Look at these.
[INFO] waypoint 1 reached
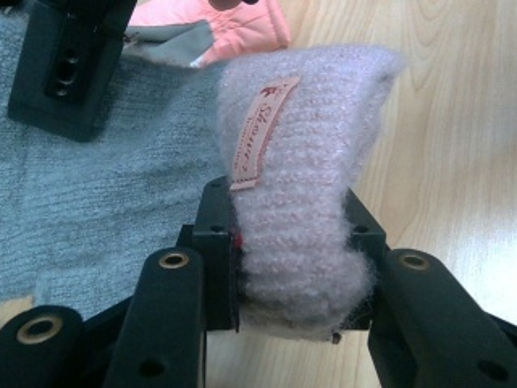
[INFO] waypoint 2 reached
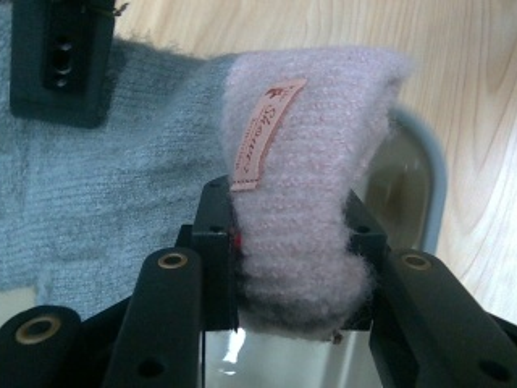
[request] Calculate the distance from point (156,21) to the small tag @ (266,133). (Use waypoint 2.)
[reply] Approximately 30.7 cm.
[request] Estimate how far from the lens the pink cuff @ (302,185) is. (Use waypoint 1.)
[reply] Approximately 7.9 cm.
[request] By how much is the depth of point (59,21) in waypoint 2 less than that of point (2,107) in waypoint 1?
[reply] 5.5 cm.
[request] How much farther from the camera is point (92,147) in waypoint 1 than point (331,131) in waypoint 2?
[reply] 5.0 cm.
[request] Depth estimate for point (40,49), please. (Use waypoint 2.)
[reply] Approximately 7.7 cm.
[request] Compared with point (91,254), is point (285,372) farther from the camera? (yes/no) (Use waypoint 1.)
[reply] Yes.
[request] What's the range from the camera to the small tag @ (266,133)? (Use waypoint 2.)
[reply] Approximately 8.4 cm.
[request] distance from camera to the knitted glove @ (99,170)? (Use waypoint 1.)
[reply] Approximately 12.4 cm.
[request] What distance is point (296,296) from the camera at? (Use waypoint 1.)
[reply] Approximately 7.7 cm.
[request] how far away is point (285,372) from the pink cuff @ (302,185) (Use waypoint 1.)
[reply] Approximately 17.0 cm.
